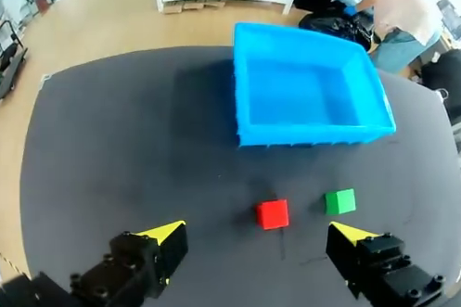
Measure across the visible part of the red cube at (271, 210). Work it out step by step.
Real size ≈ 3.2 cm
Edges: (270, 200), (274, 228)
Size in pixels = √((274 - 270)² + (228 - 200)²) = 28 px
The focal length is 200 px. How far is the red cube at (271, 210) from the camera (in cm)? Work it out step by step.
Depth = focal length · real size / size in pixels = 200 · 3.2 / 28 = 22.9 cm
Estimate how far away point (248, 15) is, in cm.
129.6
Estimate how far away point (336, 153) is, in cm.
28.1
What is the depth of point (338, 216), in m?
0.25
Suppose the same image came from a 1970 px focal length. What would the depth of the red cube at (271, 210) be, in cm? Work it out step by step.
Depth = focal length · real size / size in pixels = 1970 · 3.2 / 28 = 225.1 cm
